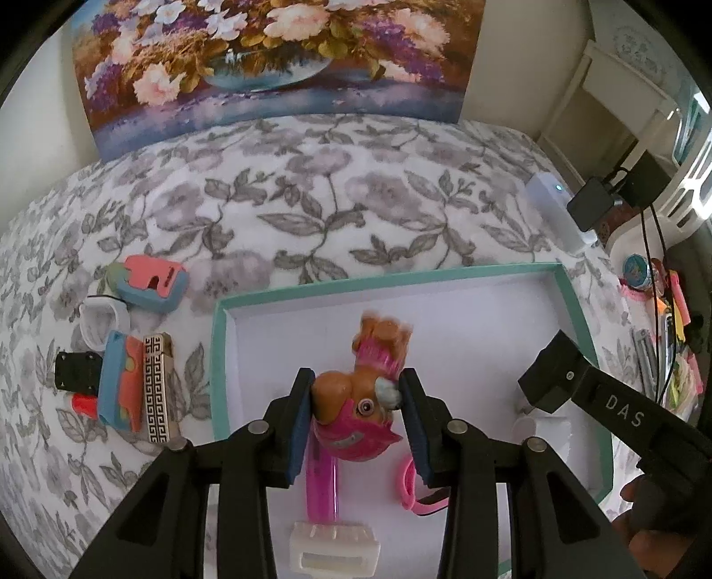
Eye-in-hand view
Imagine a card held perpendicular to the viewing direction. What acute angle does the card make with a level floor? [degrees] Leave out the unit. 27
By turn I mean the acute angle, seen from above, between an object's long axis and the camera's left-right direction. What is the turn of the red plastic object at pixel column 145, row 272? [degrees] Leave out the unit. 14
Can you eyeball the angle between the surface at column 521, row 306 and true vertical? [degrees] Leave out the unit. 88
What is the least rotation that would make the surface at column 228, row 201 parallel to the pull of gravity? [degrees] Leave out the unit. 90
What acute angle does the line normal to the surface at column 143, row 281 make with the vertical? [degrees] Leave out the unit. 4
